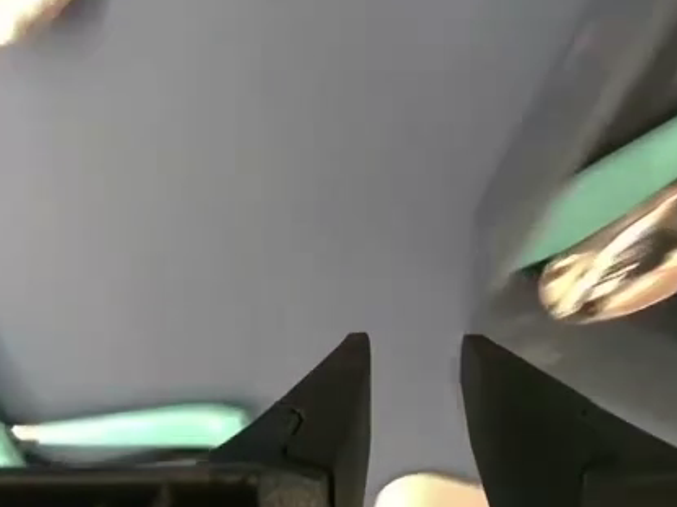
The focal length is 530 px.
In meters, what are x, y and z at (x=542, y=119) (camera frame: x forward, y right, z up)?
(0.173, 0.068, 0.045)

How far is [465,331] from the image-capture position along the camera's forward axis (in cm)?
21.3

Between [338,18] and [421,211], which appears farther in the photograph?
[421,211]

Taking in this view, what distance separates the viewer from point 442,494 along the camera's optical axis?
24.2 centimetres

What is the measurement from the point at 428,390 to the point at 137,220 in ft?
0.462

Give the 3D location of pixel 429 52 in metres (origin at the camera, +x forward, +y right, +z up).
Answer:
(0.171, 0.030, 0.065)

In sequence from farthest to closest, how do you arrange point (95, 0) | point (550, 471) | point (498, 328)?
point (498, 328)
point (95, 0)
point (550, 471)

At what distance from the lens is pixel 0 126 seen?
21.1cm

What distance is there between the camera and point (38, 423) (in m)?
0.280

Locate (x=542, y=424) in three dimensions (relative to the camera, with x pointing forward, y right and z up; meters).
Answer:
(0.066, 0.027, -0.022)

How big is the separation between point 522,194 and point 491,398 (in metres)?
0.118

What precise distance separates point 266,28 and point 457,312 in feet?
0.412

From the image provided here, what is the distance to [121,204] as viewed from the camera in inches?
8.50

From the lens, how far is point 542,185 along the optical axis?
0.181 meters

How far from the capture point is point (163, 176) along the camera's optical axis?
0.207 m

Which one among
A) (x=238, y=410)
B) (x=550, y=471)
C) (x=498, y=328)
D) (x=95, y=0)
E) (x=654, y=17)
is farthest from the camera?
(x=238, y=410)

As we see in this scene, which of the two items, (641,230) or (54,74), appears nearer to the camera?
(641,230)

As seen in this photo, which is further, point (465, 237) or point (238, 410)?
point (238, 410)

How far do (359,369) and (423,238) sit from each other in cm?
11.9

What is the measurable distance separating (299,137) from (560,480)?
152mm

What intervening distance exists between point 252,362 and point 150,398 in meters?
0.059

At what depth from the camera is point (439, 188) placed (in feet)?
0.622

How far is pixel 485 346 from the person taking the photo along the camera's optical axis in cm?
9.6
